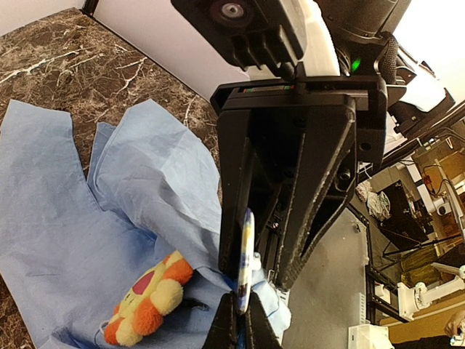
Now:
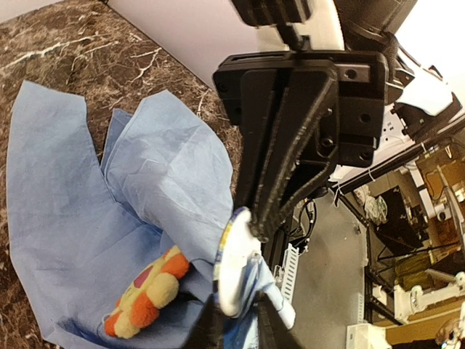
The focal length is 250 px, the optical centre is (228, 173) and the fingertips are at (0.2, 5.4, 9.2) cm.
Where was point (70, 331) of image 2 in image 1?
[65, 341]
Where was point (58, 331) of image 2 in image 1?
[53, 343]
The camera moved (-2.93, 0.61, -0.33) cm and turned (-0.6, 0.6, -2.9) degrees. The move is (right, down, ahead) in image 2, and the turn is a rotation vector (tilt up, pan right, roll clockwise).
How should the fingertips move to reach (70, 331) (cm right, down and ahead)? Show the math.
In image 1: (65, 341)
Lens distortion: too large to triangulate
Depth ≈ 20.4 cm
Right of the camera ≈ -18.0 cm
Down from the camera ≈ 17.9 cm
From the fingertips = (right, down, depth) − fingertips = (-18.0, 17.9, 20.4) − (0.2, 5.4, 9.2) = (-18.2, 12.5, 11.2) cm
Between the fingers? no
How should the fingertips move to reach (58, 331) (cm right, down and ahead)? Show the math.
In image 1: (53, 343)
Lens distortion: too large to triangulate
Depth ≈ 19.8 cm
Right of the camera ≈ -19.5 cm
Down from the camera ≈ 18.1 cm
From the fingertips = (right, down, depth) − fingertips = (-19.5, 18.1, 19.8) − (0.2, 5.4, 9.2) = (-19.7, 12.7, 10.6) cm
Between the fingers? no
